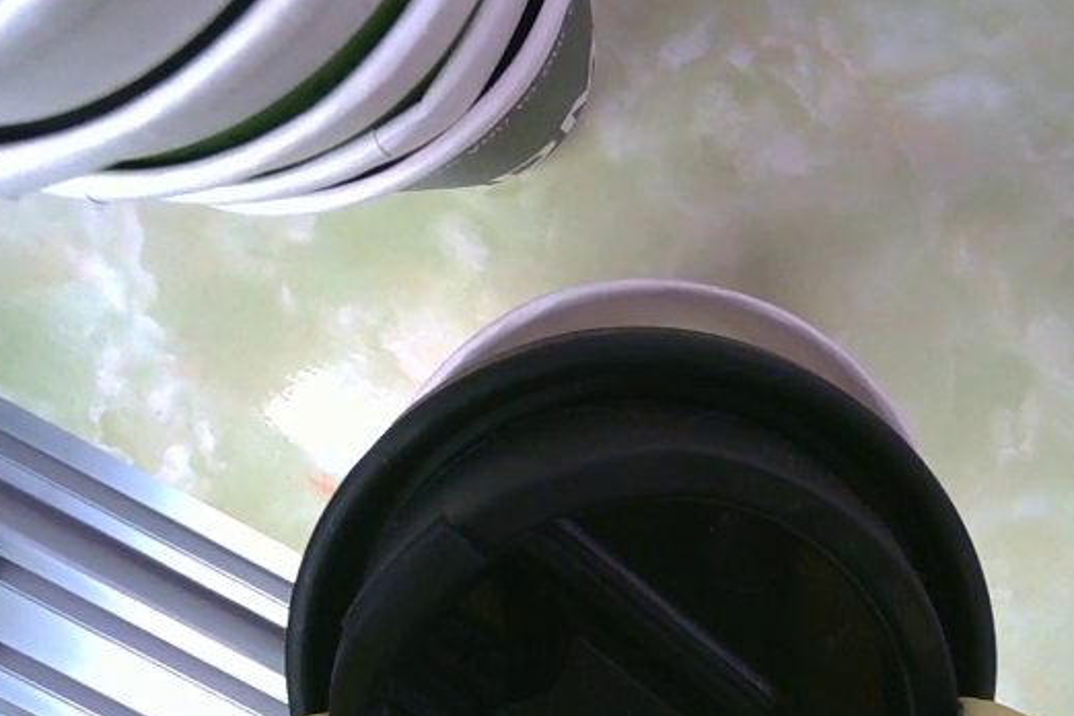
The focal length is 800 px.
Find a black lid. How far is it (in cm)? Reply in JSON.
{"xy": [638, 677], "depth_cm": 8.4}
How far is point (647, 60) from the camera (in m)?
0.209
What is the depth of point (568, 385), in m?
0.091
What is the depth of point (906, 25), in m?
0.202
